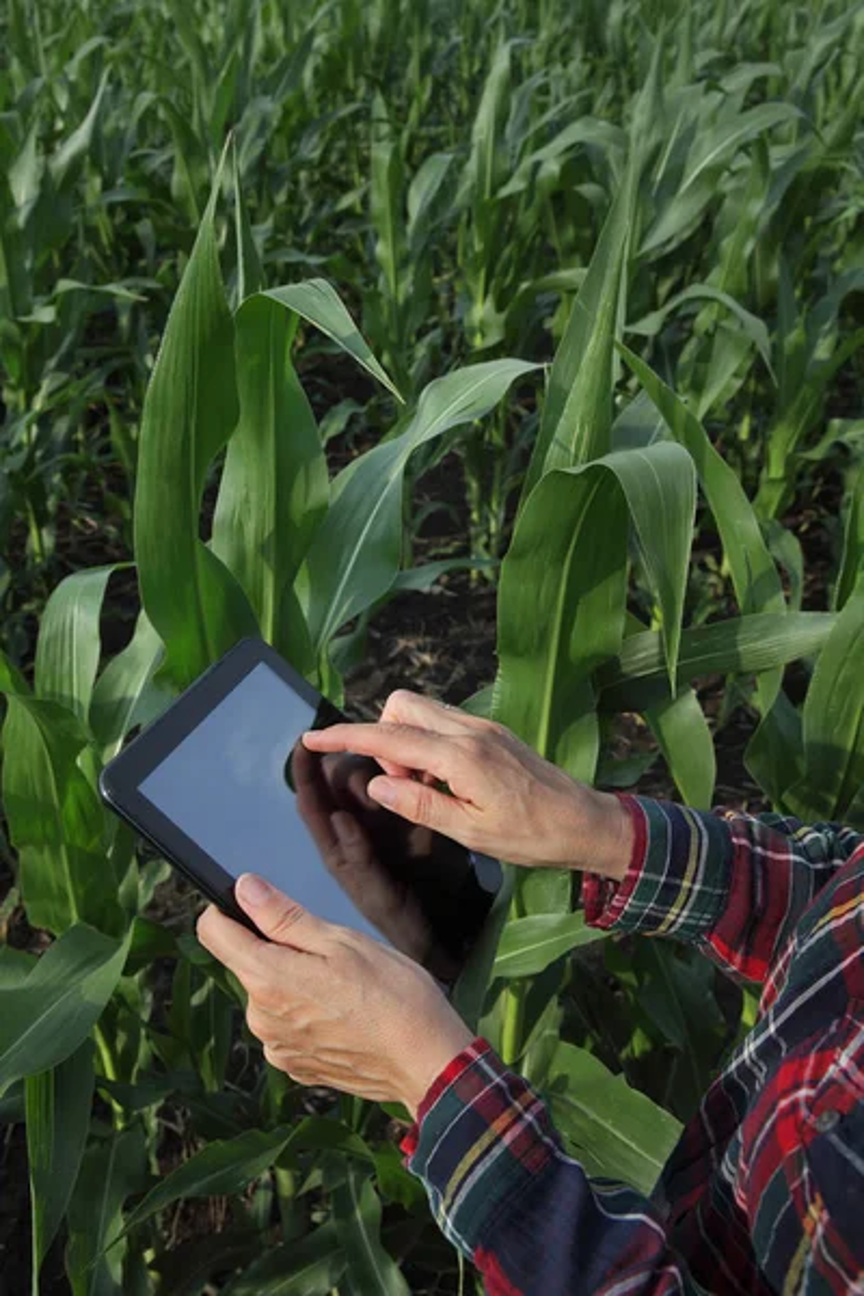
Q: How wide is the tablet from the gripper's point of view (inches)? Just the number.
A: 4.5
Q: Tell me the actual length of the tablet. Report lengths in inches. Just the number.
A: 7.8
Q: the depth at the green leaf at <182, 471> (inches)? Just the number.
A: 40.3
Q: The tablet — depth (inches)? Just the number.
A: 38.6
